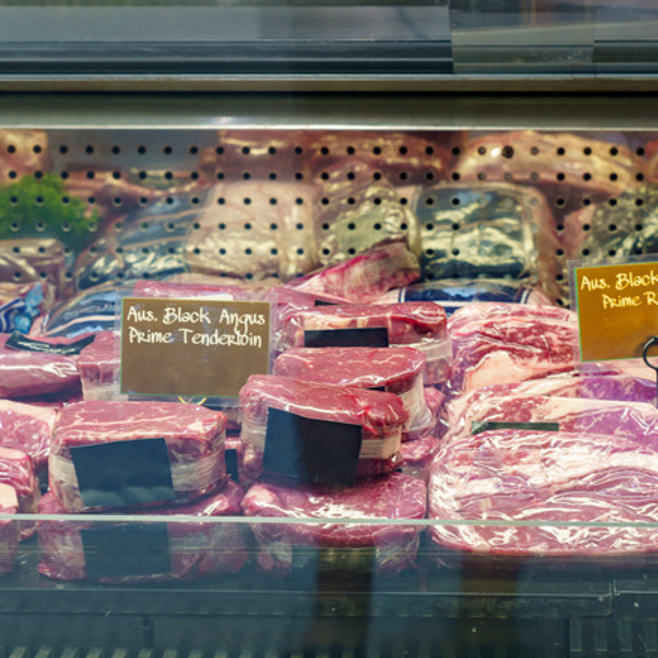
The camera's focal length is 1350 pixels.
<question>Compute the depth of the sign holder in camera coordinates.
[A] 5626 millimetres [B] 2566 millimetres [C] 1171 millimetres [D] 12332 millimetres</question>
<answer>[C] 1171 millimetres</answer>
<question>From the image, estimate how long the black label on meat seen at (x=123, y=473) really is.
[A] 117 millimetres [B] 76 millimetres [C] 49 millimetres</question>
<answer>[B] 76 millimetres</answer>
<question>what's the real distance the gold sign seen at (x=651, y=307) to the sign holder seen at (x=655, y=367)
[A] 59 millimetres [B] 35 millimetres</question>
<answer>[A] 59 millimetres</answer>
